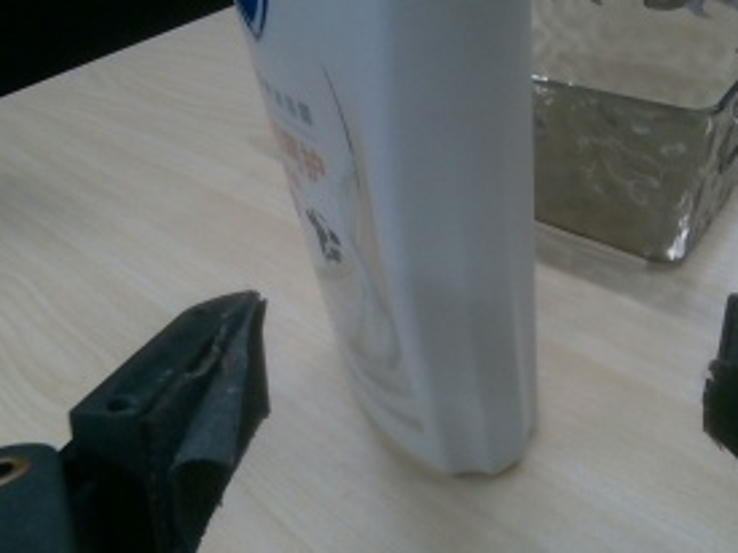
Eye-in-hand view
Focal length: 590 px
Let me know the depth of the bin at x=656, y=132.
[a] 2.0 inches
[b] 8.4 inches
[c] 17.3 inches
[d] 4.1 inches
[b] 8.4 inches
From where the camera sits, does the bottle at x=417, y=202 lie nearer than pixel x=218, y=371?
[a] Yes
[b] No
[b] No
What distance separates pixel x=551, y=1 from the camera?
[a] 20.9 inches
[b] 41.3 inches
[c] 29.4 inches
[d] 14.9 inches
[d] 14.9 inches
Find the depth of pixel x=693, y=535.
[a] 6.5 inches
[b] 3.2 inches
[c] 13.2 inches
[a] 6.5 inches
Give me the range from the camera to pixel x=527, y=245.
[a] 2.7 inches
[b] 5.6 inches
[b] 5.6 inches
